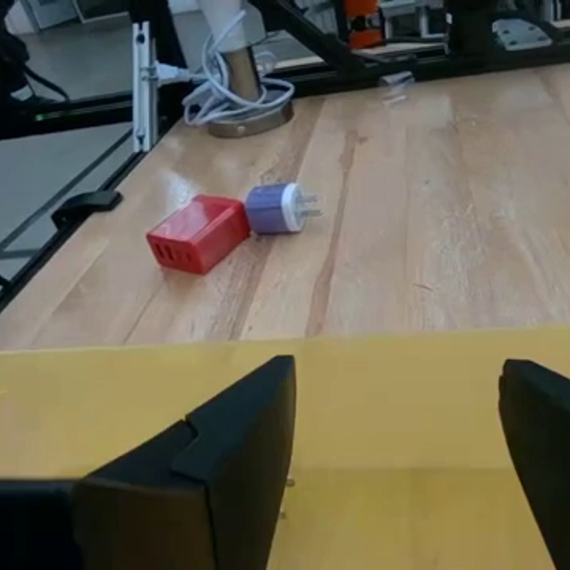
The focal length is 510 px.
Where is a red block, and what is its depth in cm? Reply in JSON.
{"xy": [197, 231], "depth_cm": 33.4}
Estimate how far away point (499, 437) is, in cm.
19.3
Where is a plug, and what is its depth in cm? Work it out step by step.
Position in the image: (277, 208)
Edge pixels: (280, 182), (283, 233)
Span in pixels = √((283 - 280)² + (233 - 182)²) = 51 px
Actual span ≈ 3.5 cm
Distance = focal length × actual span / span in pixels = 510 × 3.5 / 51 = 35.0 cm
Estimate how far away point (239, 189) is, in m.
0.44
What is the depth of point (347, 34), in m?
2.43
